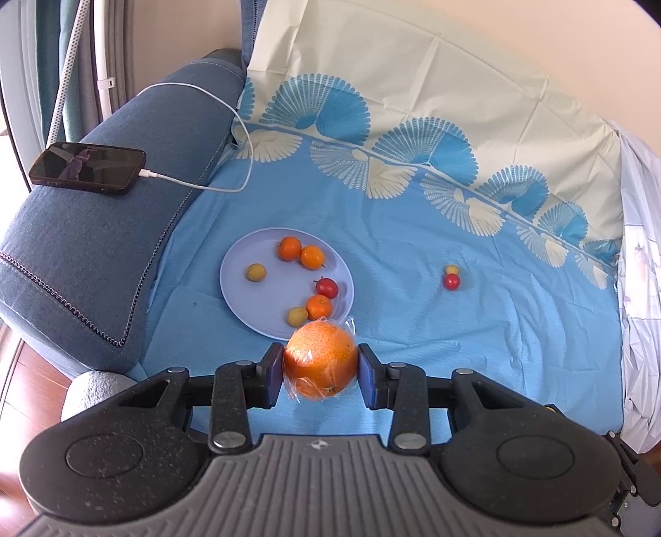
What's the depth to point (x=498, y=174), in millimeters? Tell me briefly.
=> 646 millimeters or so.
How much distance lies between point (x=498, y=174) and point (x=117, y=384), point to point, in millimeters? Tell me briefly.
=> roughly 848 millimeters
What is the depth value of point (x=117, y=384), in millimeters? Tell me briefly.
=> 257 millimeters.
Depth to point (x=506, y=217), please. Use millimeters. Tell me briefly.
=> Roughly 720 millimeters from the viewpoint.
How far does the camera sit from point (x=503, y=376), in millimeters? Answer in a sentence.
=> I'd estimate 439 millimeters.
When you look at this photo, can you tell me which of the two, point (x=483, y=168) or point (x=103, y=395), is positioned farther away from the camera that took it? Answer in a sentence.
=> Point (x=483, y=168) is the more distant one.
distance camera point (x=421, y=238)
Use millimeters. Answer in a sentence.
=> It's 588 millimeters away.
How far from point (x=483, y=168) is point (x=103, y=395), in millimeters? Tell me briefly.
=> About 842 millimeters apart.
